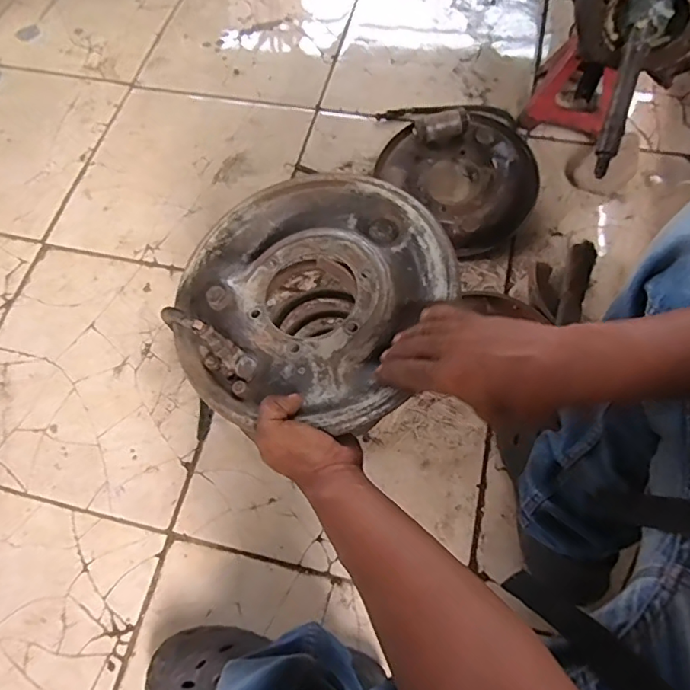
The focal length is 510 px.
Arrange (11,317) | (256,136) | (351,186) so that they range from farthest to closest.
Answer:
1. (256,136)
2. (11,317)
3. (351,186)

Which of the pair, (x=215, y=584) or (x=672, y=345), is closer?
(x=672, y=345)

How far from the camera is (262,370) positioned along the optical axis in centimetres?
47.4

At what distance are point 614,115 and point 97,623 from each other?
0.931 meters

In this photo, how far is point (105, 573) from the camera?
0.697 m

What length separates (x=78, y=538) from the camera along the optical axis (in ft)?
2.351

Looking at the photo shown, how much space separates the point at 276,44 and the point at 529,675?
3.829 feet

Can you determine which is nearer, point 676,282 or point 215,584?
point 676,282

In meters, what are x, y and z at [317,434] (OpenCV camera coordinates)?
(-0.022, 0.073, 0.420)

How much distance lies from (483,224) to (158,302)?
559mm

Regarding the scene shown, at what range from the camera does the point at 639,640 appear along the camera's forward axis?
34.0 centimetres

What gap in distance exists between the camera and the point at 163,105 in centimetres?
103.7

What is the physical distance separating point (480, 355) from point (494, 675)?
0.635ft

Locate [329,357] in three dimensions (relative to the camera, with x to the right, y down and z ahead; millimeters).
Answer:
(-14, 11, 466)

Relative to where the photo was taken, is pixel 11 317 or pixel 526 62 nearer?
pixel 11 317

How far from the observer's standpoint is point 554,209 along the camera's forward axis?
88.8cm

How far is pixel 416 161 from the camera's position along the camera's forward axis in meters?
0.898

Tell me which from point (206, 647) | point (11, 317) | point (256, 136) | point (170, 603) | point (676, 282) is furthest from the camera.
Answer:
point (256, 136)

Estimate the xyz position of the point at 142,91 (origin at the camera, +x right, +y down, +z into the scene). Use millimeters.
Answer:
(-419, -525, 1059)

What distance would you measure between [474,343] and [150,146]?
86.0cm

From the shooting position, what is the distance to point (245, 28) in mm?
1117

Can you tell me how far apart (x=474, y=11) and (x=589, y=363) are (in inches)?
41.65

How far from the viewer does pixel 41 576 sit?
2.283 ft
